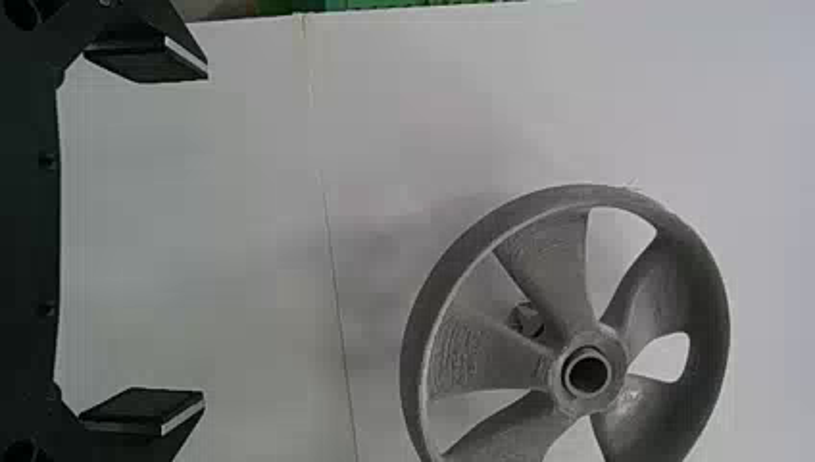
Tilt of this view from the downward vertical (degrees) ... 11°
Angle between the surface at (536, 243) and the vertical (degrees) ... 80°
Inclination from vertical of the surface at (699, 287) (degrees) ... 42°
